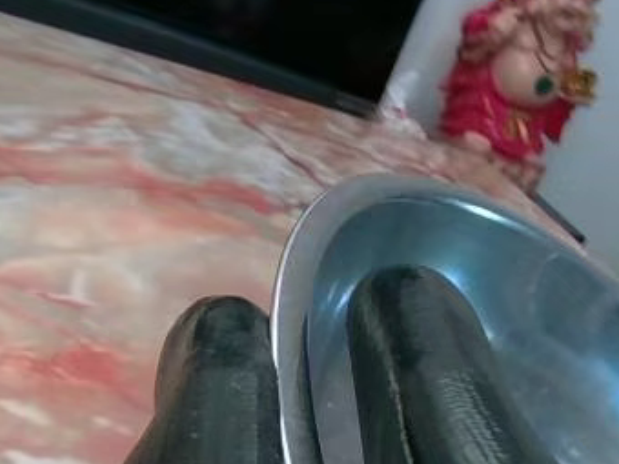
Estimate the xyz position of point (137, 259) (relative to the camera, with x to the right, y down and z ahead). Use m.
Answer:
(-0.101, 0.016, 0.423)

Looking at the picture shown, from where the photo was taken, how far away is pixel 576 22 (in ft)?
5.046

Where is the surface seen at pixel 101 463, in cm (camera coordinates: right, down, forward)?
(-8.1, 9.0, 27.2)

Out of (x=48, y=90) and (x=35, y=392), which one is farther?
(x=48, y=90)

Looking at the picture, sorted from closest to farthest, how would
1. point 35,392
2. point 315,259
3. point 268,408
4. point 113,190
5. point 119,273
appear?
point 268,408 < point 315,259 < point 35,392 < point 119,273 < point 113,190

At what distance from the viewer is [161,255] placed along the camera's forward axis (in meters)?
0.436

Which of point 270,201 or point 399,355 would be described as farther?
point 270,201

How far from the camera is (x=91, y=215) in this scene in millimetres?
451

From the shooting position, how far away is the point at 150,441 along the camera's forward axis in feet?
0.221

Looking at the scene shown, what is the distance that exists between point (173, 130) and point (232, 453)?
2.001 feet

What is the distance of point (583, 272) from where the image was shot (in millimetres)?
202

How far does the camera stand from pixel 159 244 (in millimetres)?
449

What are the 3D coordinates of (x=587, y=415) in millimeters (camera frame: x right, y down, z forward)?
(77, 52, 205)

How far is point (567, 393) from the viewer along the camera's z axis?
205 mm

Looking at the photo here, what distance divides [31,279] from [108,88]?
36.5cm

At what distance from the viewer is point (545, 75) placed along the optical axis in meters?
1.520

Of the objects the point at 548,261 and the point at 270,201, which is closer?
the point at 548,261

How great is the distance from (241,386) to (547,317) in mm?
148

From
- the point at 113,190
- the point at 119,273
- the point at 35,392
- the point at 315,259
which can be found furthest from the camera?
the point at 113,190

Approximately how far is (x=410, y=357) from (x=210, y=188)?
1.621 ft

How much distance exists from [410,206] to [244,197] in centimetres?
40.8

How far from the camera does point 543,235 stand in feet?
0.638

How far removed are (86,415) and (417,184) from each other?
0.185 m
